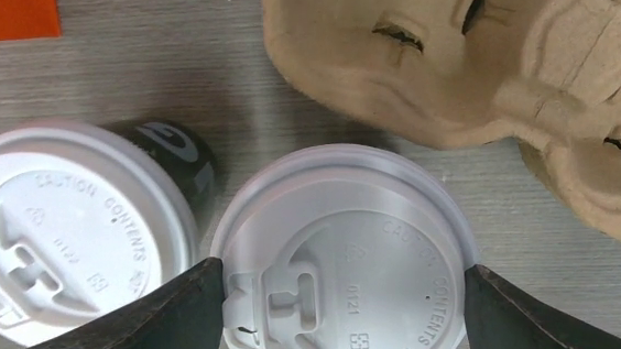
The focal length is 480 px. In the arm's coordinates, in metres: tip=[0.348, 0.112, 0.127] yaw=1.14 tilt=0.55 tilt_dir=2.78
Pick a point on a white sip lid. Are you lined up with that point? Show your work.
White sip lid: at (345, 247)
Where the gripper would land: (344, 271)
Error right in the image ≈ 0.000 m
Error up in the image ≈ 0.011 m
Image right, in the arm's axes = (cos(yaw), sin(yaw)) = (cos(1.14), sin(1.14)) = (0.418, 0.909)
Image up, in the arm's axes = (-sin(yaw), cos(yaw)) = (-0.909, 0.418)
Move = error right × image right + error up × image up = 0.000 × (0.418, 0.909) + 0.011 × (-0.909, 0.418) = (-0.010, 0.005) m
Goal = tip + move = (0.348, 0.112) + (-0.010, 0.005) = (0.338, 0.117) m
Distance to move = √((-0.010)² + 0.005²) = 0.011 m
Lined up (within 0.02 m)? 0.011 < 0.02, so yes
